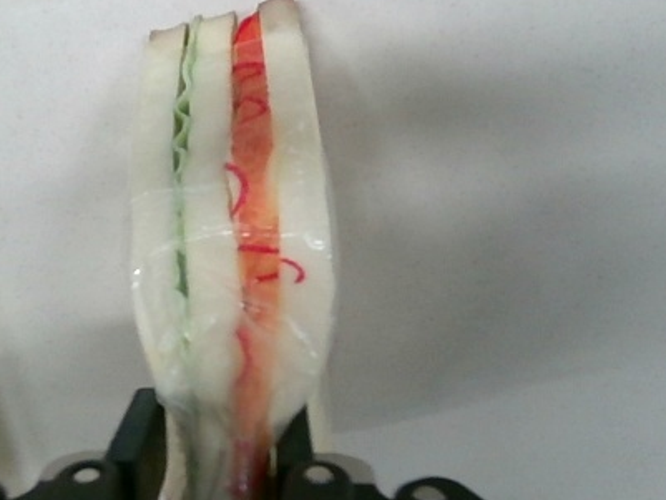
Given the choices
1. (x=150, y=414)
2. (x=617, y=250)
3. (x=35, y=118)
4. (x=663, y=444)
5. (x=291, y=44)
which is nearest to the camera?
(x=150, y=414)

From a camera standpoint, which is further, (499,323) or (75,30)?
(499,323)

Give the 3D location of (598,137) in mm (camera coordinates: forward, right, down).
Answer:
(213, 84, -36)

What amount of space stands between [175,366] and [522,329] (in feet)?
0.468

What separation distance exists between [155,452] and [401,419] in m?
0.123

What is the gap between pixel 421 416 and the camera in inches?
9.67

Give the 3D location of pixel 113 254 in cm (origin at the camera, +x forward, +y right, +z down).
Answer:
(21.7, -7.6, 0.2)

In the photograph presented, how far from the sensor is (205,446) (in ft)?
0.432

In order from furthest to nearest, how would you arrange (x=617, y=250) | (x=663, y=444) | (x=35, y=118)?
(x=663, y=444) → (x=617, y=250) → (x=35, y=118)

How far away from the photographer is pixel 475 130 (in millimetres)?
209

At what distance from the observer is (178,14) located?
0.191 meters

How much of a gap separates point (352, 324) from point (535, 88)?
0.099 meters

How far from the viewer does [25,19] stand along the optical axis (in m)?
0.188

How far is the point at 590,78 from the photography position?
8.11 inches

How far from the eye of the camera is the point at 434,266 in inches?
8.85

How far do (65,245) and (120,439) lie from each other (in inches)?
4.11

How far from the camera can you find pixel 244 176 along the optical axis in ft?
0.466

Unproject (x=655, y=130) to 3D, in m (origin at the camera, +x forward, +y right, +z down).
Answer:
(0.213, 0.102, -0.038)

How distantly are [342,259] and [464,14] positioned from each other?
3.43 inches

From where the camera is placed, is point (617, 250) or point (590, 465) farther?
point (590, 465)

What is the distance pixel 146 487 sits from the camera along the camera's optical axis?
0.135 metres

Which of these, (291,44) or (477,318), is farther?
(477,318)

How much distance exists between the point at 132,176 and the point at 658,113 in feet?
0.541
